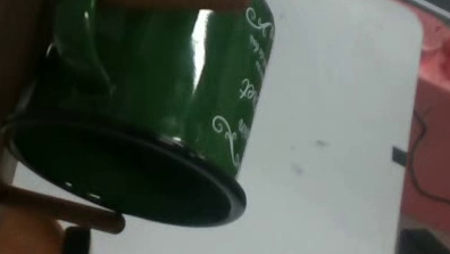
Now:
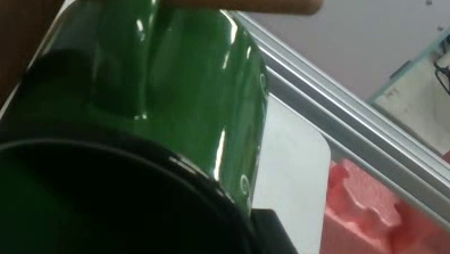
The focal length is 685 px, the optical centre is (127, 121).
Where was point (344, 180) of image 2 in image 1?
out of view
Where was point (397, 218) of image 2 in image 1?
out of view
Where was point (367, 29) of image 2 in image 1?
out of view
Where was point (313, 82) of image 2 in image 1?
out of view
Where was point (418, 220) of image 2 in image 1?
out of view
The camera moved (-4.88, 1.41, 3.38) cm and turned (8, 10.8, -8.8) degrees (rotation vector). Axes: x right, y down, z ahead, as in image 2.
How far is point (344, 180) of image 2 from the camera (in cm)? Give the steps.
Same point in image 1: out of view, so can't triangulate
Estimated depth ~ 119.4 cm
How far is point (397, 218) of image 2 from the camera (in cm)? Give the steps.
Same point in image 1: out of view, so can't triangulate
Estimated depth ~ 120.5 cm
